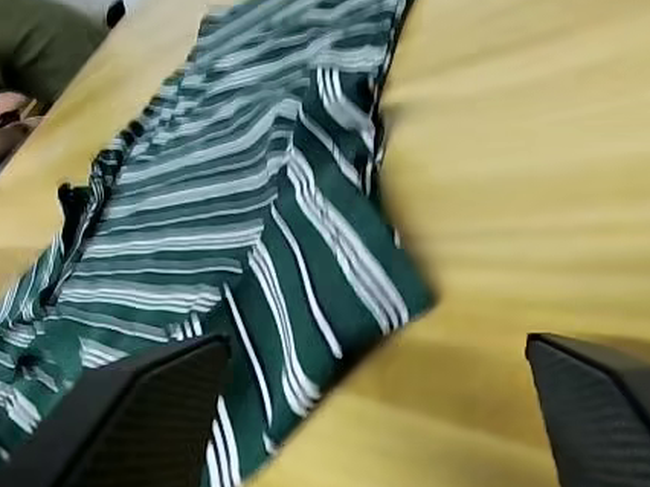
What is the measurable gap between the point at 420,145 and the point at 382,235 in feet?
0.136

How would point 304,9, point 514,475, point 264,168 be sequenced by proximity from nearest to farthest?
point 514,475, point 264,168, point 304,9

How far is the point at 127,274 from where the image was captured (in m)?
0.292

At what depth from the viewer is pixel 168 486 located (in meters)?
0.076

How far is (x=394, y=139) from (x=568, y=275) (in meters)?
0.098

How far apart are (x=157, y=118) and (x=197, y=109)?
75 millimetres

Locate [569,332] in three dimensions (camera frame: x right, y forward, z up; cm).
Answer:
(6.0, 10.6, -2.1)

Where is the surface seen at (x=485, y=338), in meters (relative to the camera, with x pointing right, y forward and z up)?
(0.044, 0.120, -0.026)

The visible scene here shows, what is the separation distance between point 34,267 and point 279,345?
296 millimetres

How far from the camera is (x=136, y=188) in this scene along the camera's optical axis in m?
0.367

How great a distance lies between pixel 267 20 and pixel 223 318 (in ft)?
0.826

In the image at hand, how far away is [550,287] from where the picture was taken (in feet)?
0.380

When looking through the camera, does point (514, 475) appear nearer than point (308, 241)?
Yes

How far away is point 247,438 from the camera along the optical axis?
159mm

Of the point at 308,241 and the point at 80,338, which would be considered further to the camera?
the point at 80,338

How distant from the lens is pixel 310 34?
29.6 cm

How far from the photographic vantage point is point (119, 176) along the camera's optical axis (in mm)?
403

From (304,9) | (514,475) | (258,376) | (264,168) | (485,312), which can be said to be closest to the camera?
(514,475)

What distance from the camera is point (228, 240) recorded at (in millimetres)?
229

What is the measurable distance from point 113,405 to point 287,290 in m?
0.115

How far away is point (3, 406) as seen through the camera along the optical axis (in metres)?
0.290

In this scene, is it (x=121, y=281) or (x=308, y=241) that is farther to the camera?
(x=121, y=281)

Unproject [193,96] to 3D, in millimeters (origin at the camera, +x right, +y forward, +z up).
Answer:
(-98, 385, 109)
